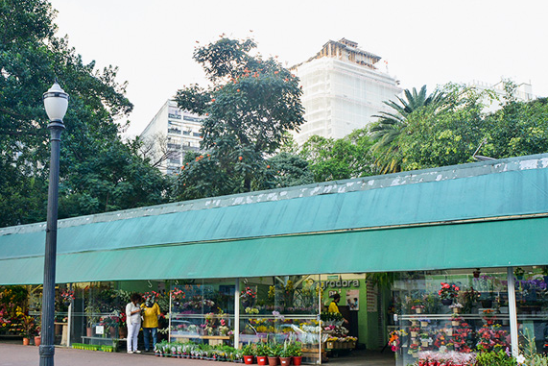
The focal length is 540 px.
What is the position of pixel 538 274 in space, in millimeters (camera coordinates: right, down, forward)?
(5659, 2002, 12082)

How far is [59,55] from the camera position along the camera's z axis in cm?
3272

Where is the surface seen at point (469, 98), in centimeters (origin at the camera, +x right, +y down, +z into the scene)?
(1066, -454, 3147)

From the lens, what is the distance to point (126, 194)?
1371 inches

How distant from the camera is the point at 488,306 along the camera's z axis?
1239cm

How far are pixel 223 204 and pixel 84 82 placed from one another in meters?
21.9

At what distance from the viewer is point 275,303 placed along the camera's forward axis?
15339 millimetres

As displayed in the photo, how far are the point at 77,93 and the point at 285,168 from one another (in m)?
14.3

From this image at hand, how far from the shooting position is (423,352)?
1270cm

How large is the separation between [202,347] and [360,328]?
6.22 m

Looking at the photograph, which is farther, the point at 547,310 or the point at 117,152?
the point at 117,152

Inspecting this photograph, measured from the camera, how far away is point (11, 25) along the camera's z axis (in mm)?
29531

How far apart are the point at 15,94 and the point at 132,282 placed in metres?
13.9

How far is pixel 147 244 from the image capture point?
17603 millimetres

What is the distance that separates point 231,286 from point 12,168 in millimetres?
24462

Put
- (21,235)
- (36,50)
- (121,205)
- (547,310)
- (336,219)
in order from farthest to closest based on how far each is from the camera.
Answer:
(121,205)
(36,50)
(21,235)
(336,219)
(547,310)

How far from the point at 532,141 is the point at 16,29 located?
92.5 ft

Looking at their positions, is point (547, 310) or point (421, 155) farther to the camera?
point (421, 155)

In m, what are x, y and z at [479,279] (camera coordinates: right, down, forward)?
(4.61, 2.20, 12.54)

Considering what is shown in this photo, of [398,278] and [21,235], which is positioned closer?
[398,278]

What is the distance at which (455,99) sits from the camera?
3340 cm

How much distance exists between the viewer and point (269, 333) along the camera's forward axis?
49.2ft

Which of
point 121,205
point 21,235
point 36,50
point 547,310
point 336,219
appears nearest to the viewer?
point 547,310
